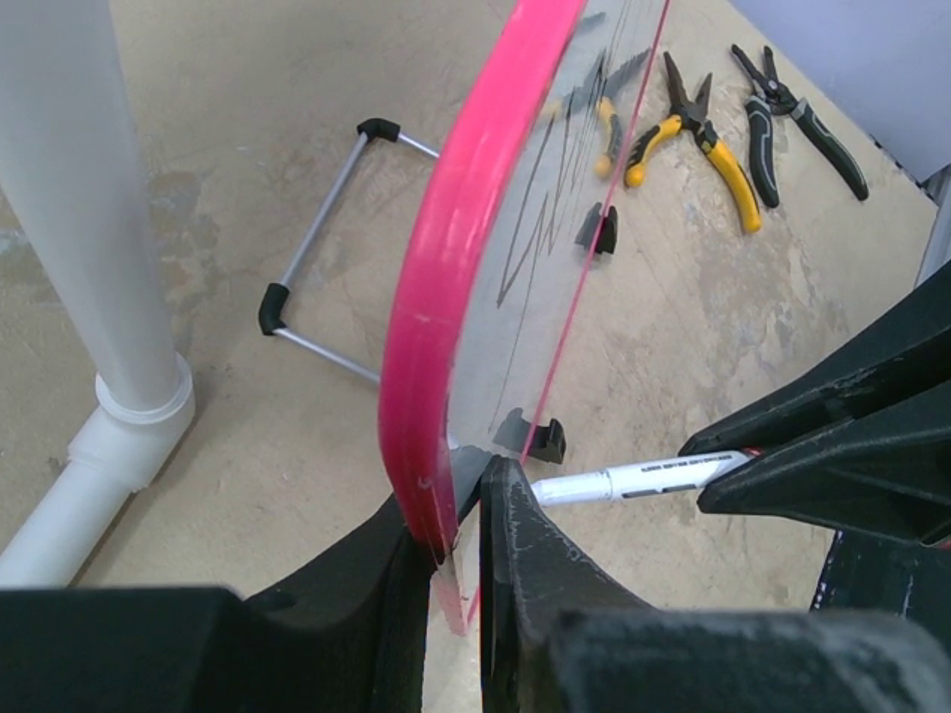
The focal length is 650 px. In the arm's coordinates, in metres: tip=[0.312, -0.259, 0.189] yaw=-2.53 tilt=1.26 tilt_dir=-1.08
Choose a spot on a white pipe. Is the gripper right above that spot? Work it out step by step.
White pipe: pixel (27, 53)
Where the gripper would land: (350, 553)
Error right in the picture: about -0.088 m
Error up in the picture: about 0.050 m
Picture right, in the arm's axes = (cos(yaw), sin(yaw)) = (cos(-2.53), sin(-2.53)) = (-0.819, -0.574)
Picture up, in the arm's axes = (-sin(yaw), cos(yaw)) = (0.574, -0.819)
Move = error right * picture right + error up * picture up = -0.088 * (-0.819, -0.574) + 0.050 * (0.574, -0.819) = (0.101, 0.010) m
New position = tip + move = (0.312, -0.259) + (0.101, 0.010) = (0.413, -0.249) m
Distance to move = sqrt(0.101^2 + 0.010^2) = 0.101 m
Lined up (within 0.02 m)? 0.101 >= 0.02, so no
